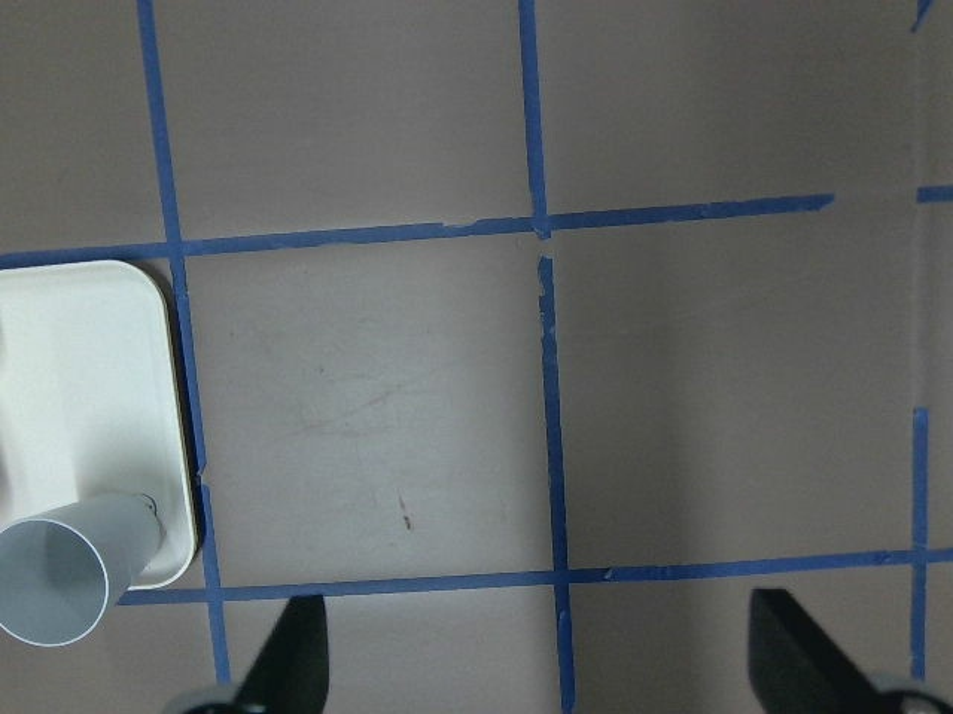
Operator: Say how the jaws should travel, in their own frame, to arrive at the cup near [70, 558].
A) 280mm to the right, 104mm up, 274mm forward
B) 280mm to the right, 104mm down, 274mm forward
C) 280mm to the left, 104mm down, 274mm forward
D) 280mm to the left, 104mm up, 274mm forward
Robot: C
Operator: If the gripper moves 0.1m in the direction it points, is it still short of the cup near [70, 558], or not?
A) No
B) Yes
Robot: B
